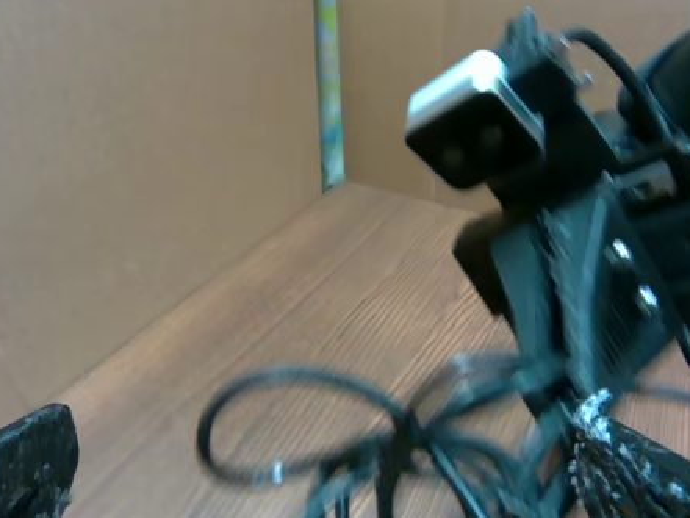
Depth of the surface at x=271, y=315 from the viewer?
Roughly 76.9 centimetres from the viewpoint.
the depth at the surface at x=645, y=431?
About 57.9 centimetres from the camera.
Which is nearer to us in this shot, the surface at x=607, y=352 or the surface at x=249, y=49?
Going with the surface at x=607, y=352.
So is the surface at x=218, y=368 further from the camera than 40 centimetres, would you say?
Yes
Find the distance between the surface at x=63, y=161 and the camera.
I'd say 58.2 centimetres.
Need depth of the surface at x=681, y=10 from the camera.
66.2 centimetres.
